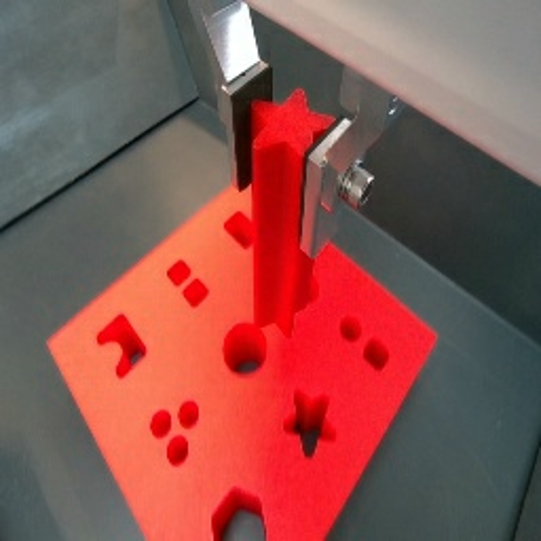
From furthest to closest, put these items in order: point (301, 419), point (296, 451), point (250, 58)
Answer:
point (301, 419) → point (296, 451) → point (250, 58)

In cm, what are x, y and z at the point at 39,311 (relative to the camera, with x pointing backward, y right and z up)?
(-34.7, -23.9, -3.3)

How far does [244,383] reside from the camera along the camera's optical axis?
0.829 feet

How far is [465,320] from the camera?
336 millimetres

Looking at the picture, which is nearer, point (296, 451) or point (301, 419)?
point (296, 451)

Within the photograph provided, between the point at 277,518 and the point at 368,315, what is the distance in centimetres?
14.1

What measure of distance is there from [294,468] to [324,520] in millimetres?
30

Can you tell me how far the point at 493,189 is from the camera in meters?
0.290

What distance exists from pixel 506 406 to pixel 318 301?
18.5 centimetres

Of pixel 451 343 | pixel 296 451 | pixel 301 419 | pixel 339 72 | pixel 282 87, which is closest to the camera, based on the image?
pixel 296 451

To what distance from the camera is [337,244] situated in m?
0.388

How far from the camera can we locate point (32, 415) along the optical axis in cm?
29.3

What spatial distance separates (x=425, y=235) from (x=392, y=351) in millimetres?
141

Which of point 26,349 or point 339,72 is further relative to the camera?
point 339,72

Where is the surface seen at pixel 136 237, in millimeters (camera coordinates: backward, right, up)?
(-397, -155, 30)

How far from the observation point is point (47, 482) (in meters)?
0.266

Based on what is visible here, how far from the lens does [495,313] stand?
13.36 inches

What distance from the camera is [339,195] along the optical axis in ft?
0.379

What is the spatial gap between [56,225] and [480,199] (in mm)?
473

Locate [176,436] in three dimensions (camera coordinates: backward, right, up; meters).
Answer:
(-0.234, -0.063, -0.089)

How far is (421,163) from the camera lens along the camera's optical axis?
32.7 centimetres

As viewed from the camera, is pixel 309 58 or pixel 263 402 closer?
pixel 263 402

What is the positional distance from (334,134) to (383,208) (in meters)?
0.289
